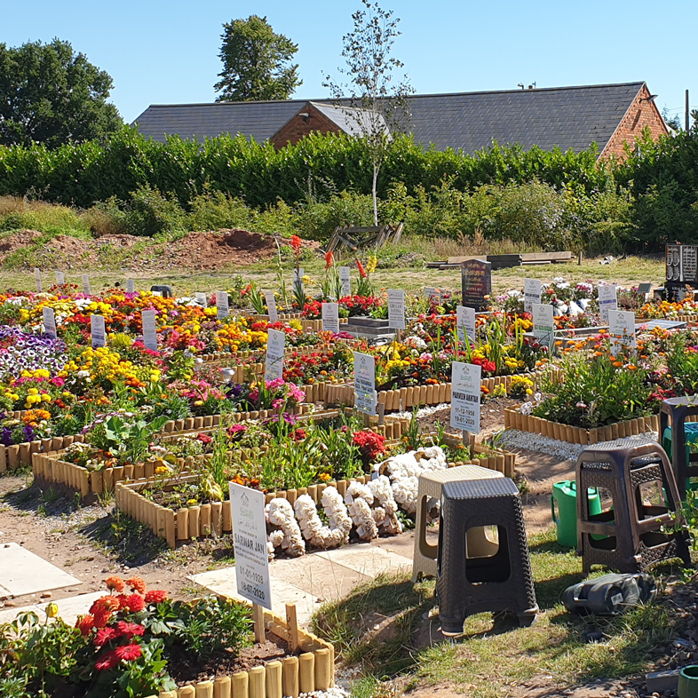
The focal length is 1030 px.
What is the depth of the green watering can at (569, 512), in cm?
587.9
